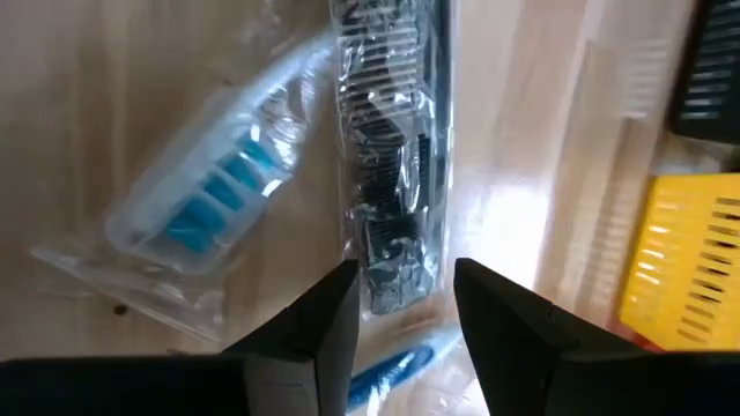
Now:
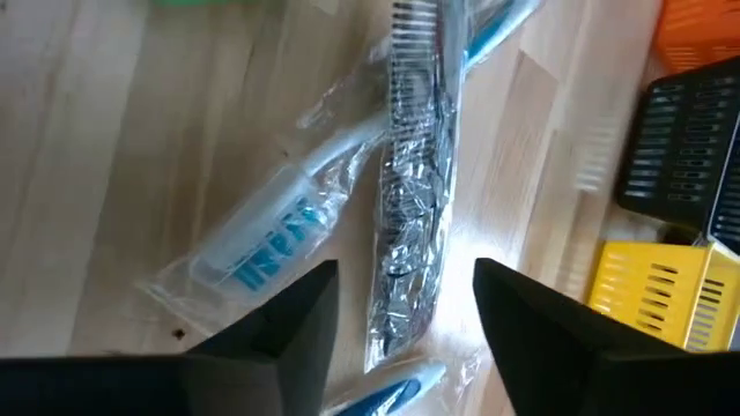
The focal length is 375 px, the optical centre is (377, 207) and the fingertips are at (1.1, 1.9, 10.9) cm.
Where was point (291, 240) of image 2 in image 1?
[235, 186]
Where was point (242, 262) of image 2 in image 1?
[171, 218]
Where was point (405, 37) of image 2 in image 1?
out of view
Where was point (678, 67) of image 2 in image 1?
out of view
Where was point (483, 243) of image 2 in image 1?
[503, 183]
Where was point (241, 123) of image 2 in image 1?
[157, 41]
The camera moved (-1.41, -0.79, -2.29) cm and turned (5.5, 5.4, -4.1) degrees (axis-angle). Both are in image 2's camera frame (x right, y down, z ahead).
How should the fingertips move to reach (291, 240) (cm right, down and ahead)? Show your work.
In image 1: (235, 186)
Lens distortion: small
With the camera's turn undone = (235, 186) rotated by (-5.5, -5.4, 4.1) degrees = (194, 210)
Shift in x = 194 − 291 = -97 px
Pixels from centre = 194 − 377 = -183 px
Depth = (focal length × move right − pixels from centre × move ahead) ÷ shift = (375 × (-1.41) − (-183) × (-2.29)) ÷ (-97) = (-528.75 − 419.07) ÷ (-97) = -947.82 ÷ (-97) = 9.8 cm
Right of the camera = (x − centre x) × depth ÷ focal length = (291 − 377) × 9.8 ÷ 375 = -2.2 cm
Down from the camera = (y − centre y) × depth ÷ focal length = (240 − 207) × 9.8 ÷ 375 = 0.9 cm
From the fingertips = (right, down, depth) − fingertips = (-2.2, 0.9, 9.8) − (1.1, 1.9, 10.9) = (-3.3, -1.0, -1.1) cm
Would the fingertips close on that exact spot? maybe
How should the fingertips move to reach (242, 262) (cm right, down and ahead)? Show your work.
In image 1: (171, 218)
Lens distortion: small
With the camera's turn undone = (171, 218) rotated by (-5.5, -5.4, 4.1) degrees = (119, 239)
Shift in x = 119 − 242 = -123 px
Pixels from centre = 119 − 377 = -258 px
Depth = (focal length × move right − pixels from centre × move ahead) ÷ shift = (375 × (-1.41) − (-258) × (-2.29)) ÷ (-123) = (-528.75 − 590.82) ÷ (-123) = -1119.57 ÷ (-123) = 9.1 cm
Right of the camera = (x − centre x) × depth ÷ focal length = (242 − 377) × 9.1 ÷ 375 = -3.3 cm
Down from the camera = (y − centre y) × depth ÷ focal length = (262 − 207) × 9.1 ÷ 375 = 1.3 cm
From the fingertips = (right, down, depth) − fingertips = (-3.3, 1.3, 9.1) − (1.1, 1.9, 10.9) = (-4.4, -0.6, -1.8) cm
Would the fingertips close on that exact spot? maybe
